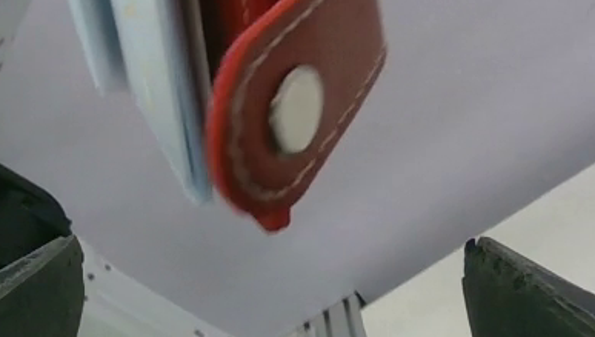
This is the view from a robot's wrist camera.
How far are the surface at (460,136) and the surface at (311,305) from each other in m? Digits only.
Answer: 0.283
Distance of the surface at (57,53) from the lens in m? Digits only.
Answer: 0.723
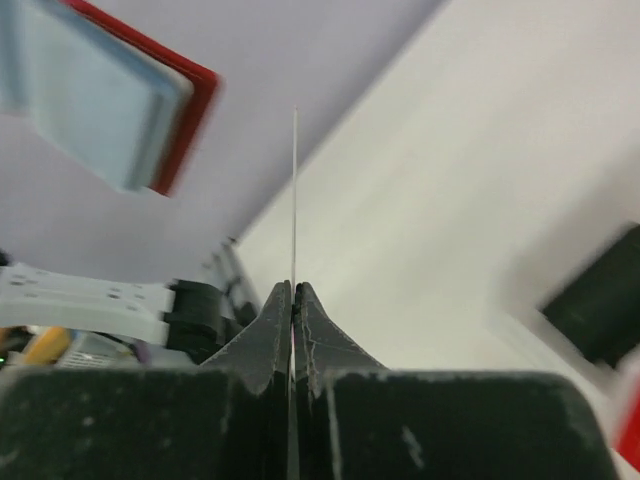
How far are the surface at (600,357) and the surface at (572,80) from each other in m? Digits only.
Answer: 0.322
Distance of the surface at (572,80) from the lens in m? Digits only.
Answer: 0.488
